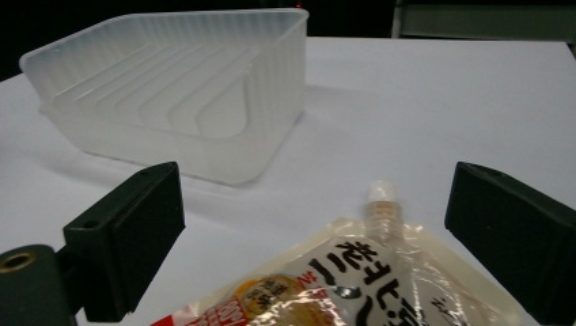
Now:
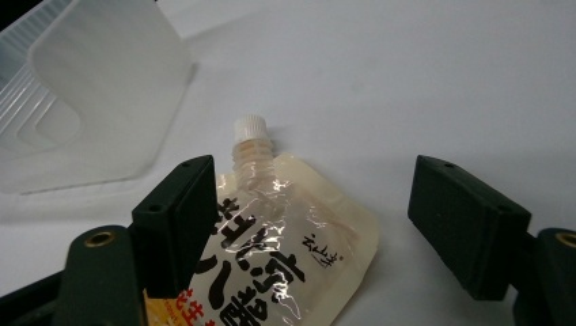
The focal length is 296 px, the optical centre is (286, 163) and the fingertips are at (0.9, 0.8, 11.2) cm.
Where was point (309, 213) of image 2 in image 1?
[438, 280]
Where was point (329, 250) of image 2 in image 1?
[460, 317]
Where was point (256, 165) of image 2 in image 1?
[390, 223]
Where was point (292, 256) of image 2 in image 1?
[421, 311]
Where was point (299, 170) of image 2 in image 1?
[429, 241]
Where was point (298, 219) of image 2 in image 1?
[427, 282]
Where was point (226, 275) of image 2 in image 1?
[368, 308]
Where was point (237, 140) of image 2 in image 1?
[375, 197]
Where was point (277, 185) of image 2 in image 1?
[409, 247]
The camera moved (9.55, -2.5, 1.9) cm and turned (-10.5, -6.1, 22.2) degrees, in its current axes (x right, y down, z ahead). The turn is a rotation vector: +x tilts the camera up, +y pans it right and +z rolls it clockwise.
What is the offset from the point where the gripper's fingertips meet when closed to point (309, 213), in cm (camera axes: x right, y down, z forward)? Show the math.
Same point in image 1: (438, 280)
Lens distortion: small
With the camera's turn undone = (438, 280) rotated by (10.5, 6.1, -22.2) degrees = (498, 155)
Parallax in x = 498 − 309 = 189 px
Pixels from centre = 498 − 286 = 212 px
Depth = (focal length × move right − pixels from centre × move ahead) ÷ parallax = (296 × 9.55 − 212 × 1.9) ÷ 189 = (2826.8 − 402.8) ÷ 189 = 2424 ÷ 189 = 12.8 cm
Right of the camera = (x − centre x) × depth ÷ focal length = (309 − 286) × 12.8 ÷ 296 = 1.0 cm
Down from the camera = (y − centre y) × depth ÷ focal length = (213 − 163) × 12.8 ÷ 296 = 2.2 cm
From the fingertips = (right, down, depth) − fingertips = (1.0, 2.2, 12.8) − (0.9, 0.8, 11.2) = (0.1, 1.4, 1.6) cm
Between the fingers? maybe
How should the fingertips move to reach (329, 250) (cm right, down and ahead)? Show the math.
Same point in image 1: (460, 317)
Lens distortion: small
With the camera's turn undone = (460, 317) rotated by (10.5, 6.1, -22.2) degrees = (531, 181)
Parallax in x = 531 − 329 = 202 px
Pixels from centre = 531 − 286 = 245 px
Depth = (focal length × move right − pixels from centre × move ahead) ÷ parallax = (296 × 9.55 − 245 × 1.9) ÷ 202 = (2826.8 − 465.5) ÷ 202 = 2361.3 ÷ 202 = 11.7 cm
Right of the camera = (x − centre x) × depth ÷ focal length = (329 − 286) × 11.7 ÷ 296 = 1.7 cm
Down from the camera = (y − centre y) × depth ÷ focal length = (250 − 163) × 11.7 ÷ 296 = 3.4 cm
From the fingertips = (right, down, depth) − fingertips = (1.7, 3.4, 11.7) − (0.9, 0.8, 11.2) = (0.8, 2.6, 0.5) cm
Between the fingers? no
